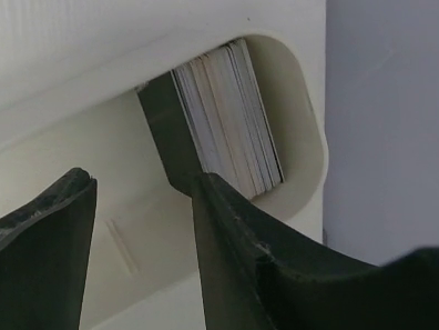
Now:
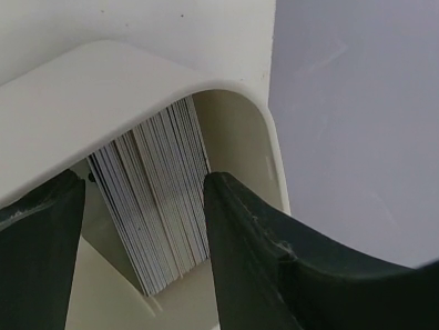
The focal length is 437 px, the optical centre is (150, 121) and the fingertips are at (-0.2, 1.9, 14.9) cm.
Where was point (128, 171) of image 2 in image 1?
[202, 96]
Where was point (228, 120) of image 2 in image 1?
[273, 69]
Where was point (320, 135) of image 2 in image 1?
[374, 125]
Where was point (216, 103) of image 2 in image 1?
[264, 55]
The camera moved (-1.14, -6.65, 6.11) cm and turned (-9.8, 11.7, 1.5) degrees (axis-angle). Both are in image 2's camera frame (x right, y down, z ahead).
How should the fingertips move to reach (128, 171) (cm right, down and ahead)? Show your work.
Same point in image 1: (202, 96)
Lens distortion: small
Without the rotation = (202, 96) rotated by (9.8, -11.7, -1.5) degrees = (111, 19)
Shift in y = 19 − 171 = -152 px
Pixels from centre = 19 − 121 = -102 px
Depth = (focal length × move down − pixels from centre × move ahead) ÷ shift = (437 × (-6.65) − (-102) × 6.11) ÷ (-152) = (-2906.05 − (-623.22)) ÷ (-152) = -2282.83 ÷ (-152) = 15.0 cm
Right of the camera = (x − centre x) × depth ÷ focal length = (128 − 150) × 15.0 ÷ 437 = -0.8 cm
Down from the camera = (y − centre y) × depth ÷ focal length = (171 − 121) × 15.0 ÷ 437 = 1.7 cm
From the fingertips = (right, down, depth) − fingertips = (-0.8, 1.7, 15.0) − (-0.2, 1.9, 14.9) = (-0.6, -0.2, 0.1) cm
Between the fingers? yes
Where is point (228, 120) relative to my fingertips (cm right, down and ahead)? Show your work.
Same point in image 1: (273, 69)
Lens distortion: small
Without the rotation = (273, 69) rotated by (9.8, -11.7, -1.5) degrees = (181, -8)
Shift in y = -8 − 120 = -128 px
Pixels from centre = -8 − 121 = -129 px
Depth = (focal length × move down − pixels from centre × move ahead) ÷ shift = (437 × (-6.65) − (-129) × 6.11) ÷ (-128) = (-2906.05 − (-788.19)) ÷ (-128) = -2117.86 ÷ (-128) = 16.5 cm
Right of the camera = (x − centre x) × depth ÷ focal length = (228 − 150) × 16.5 ÷ 437 = 2.9 cm
Down from the camera = (y − centre y) × depth ÷ focal length = (120 − 121) × 16.5 ÷ 437 = 0.0 cm
From the fingertips = (right, down, depth) − fingertips = (2.9, 0.0, 16.5) − (-0.2, 1.9, 14.9) = (3.1, -1.9, 1.6) cm
Between the fingers? no
